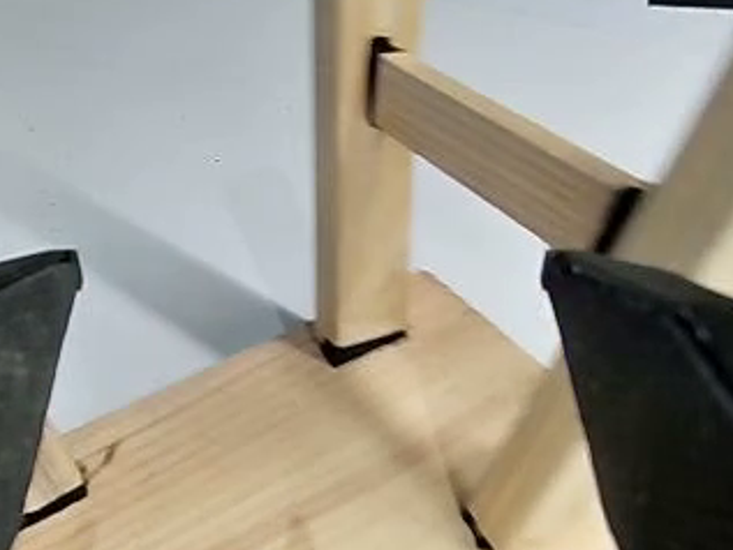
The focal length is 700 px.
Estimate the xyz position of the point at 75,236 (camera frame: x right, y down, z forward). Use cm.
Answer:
(-16.1, -2.1, 38.1)

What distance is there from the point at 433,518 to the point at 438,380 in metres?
0.057

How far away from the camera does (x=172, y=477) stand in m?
0.239

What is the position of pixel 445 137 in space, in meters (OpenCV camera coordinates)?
(0.021, -0.037, 0.185)

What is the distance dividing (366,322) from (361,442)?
45 millimetres

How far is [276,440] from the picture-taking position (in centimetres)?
24.8

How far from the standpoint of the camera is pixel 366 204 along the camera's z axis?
23.5cm

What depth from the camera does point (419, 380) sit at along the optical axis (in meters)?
0.268

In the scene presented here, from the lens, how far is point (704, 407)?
6.6 centimetres

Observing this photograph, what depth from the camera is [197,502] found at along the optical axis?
23.1 cm

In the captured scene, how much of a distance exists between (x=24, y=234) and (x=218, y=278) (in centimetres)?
12.3

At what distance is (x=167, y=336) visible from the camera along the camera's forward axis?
32.0 cm

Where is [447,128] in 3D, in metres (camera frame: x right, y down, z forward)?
(0.021, -0.039, 0.184)

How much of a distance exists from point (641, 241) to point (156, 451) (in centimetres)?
17.8

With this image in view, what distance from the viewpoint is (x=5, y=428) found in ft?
0.260

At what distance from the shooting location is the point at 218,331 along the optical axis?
0.320 metres

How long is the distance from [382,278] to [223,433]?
79 mm

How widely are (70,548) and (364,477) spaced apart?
0.308ft
